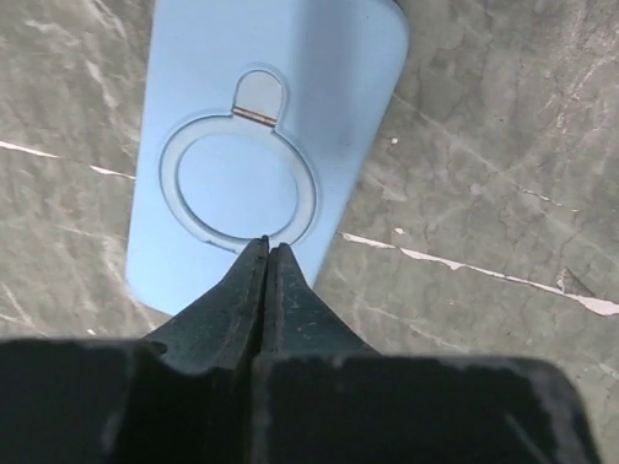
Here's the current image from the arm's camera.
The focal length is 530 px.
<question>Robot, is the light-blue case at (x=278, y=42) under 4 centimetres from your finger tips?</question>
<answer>no</answer>
